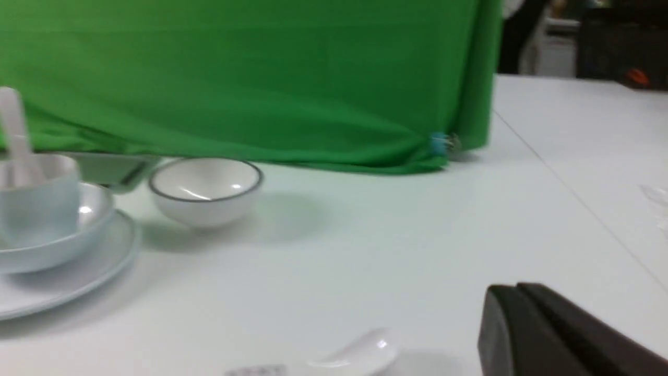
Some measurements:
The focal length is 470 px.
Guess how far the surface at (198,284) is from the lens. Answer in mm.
around 420 millimetres
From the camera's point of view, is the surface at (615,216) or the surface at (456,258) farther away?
the surface at (615,216)
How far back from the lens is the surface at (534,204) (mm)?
around 604 millimetres
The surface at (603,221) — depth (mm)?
around 571 millimetres
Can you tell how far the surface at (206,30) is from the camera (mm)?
around 604 millimetres
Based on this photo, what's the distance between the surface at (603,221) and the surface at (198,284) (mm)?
around 468 millimetres
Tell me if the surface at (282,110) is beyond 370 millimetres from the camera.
yes
